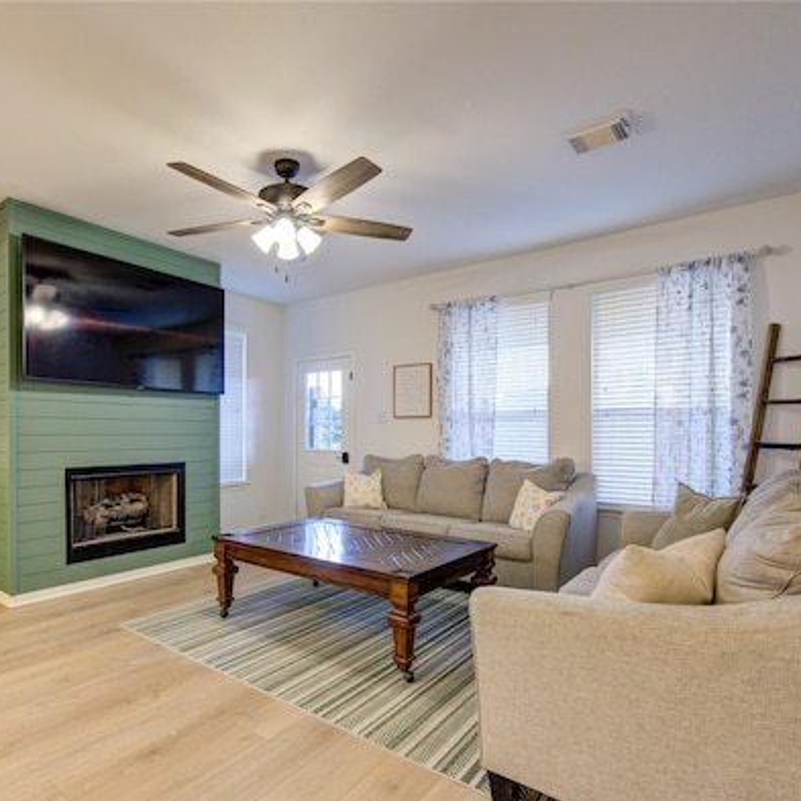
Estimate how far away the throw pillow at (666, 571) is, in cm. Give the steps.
Endpoints: (602, 569), (717, 571)
Physical size ≈ 33.1 cm
Apparent size = sqrt((717 - 602)^2 + (571 - 569)^2) = 115 px
Focal length ≈ 540 px
Distance from the camera = focal length * physical size / apparent size = 540 * 33.1 / 115 = 155.4 cm
